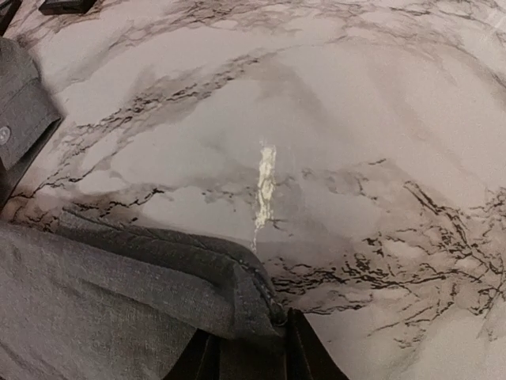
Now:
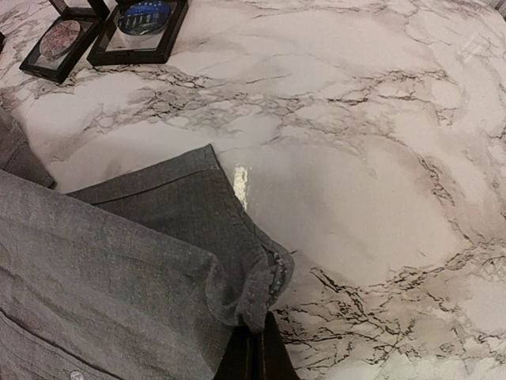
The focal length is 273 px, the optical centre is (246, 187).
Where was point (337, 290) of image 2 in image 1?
[436, 212]
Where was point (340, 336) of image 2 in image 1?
[443, 276]
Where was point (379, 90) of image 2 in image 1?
[439, 6]
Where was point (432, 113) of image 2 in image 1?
[493, 34]
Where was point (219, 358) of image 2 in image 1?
moved
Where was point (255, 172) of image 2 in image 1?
[324, 69]
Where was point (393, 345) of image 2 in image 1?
[497, 288]
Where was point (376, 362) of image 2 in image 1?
[481, 311]
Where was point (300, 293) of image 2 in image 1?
[395, 215]
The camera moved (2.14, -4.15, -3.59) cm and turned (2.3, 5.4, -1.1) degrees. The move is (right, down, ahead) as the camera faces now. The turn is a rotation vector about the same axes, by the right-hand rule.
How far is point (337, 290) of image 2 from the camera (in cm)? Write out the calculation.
In image 1: (436, 212)
Lens distortion: too large to triangulate
Depth by eye ≈ 14.0 cm
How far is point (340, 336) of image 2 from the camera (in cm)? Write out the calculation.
In image 1: (443, 276)
Lens distortion: too large to triangulate
Depth by eye ≈ 13.3 cm
